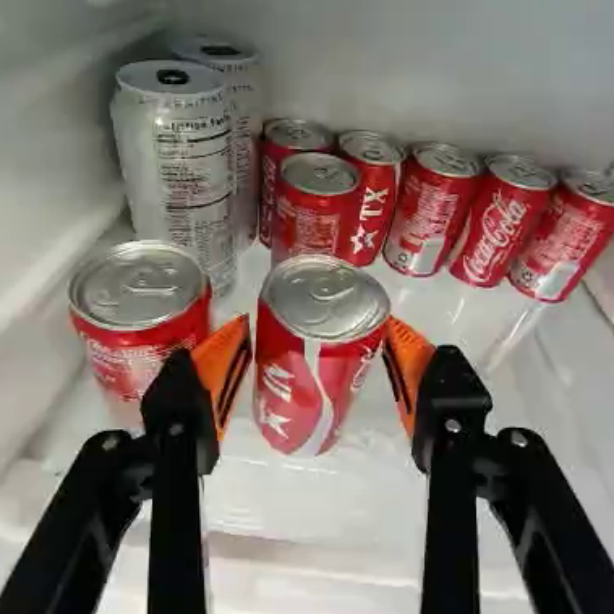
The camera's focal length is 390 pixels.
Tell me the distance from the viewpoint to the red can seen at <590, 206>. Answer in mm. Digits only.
278
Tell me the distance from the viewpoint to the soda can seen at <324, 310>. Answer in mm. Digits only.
165
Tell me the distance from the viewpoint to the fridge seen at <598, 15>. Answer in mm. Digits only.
250
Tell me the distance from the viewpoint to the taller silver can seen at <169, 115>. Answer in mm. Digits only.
188
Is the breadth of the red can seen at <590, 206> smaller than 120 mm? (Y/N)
Y
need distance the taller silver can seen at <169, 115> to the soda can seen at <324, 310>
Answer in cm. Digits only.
12.1
